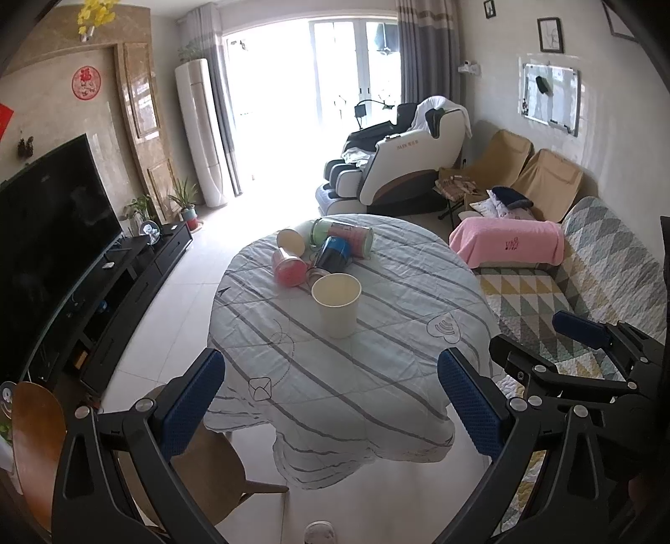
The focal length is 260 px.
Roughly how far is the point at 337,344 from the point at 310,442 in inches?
6.53

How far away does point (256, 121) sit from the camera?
2.611 m

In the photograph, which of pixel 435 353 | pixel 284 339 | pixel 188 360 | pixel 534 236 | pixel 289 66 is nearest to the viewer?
pixel 435 353

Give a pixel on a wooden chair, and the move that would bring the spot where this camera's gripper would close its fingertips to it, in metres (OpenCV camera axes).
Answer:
(205, 465), offset (-0.284, 0.402, 0.293)

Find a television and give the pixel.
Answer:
[46,234]

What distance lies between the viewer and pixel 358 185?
191.5 cm

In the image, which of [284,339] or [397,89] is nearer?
[284,339]

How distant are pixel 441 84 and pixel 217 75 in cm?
236.9

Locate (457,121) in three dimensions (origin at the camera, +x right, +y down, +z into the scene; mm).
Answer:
(1065, -1280, 1660)

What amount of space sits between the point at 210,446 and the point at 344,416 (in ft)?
1.293

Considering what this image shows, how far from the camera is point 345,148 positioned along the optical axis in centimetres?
222.4

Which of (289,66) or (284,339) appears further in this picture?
(289,66)

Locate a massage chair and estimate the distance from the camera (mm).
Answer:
[398, 168], 1783 mm

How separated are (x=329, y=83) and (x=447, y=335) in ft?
9.796

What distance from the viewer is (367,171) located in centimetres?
180.1

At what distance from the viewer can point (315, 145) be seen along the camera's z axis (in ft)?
9.148

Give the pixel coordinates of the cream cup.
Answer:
(338, 306)

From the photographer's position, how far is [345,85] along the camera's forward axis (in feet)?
7.659

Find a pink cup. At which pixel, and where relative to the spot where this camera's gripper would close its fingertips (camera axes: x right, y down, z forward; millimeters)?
(288, 268), offset (-79, -49, 365)

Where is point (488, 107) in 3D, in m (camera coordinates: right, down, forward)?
(1.474, -1.559, 1.663)

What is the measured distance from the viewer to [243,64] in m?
2.108

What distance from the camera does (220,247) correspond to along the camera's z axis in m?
1.984
